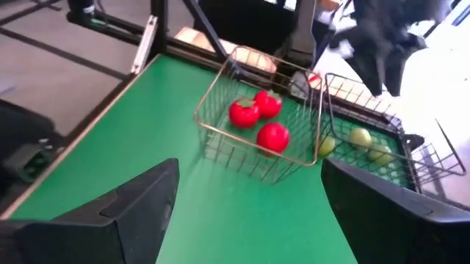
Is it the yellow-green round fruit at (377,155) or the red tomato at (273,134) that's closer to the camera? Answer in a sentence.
Between the yellow-green round fruit at (377,155) and the red tomato at (273,134), the lens is nearest to the red tomato.
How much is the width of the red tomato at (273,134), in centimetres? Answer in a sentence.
The red tomato at (273,134) has a width of 6.9 centimeters.
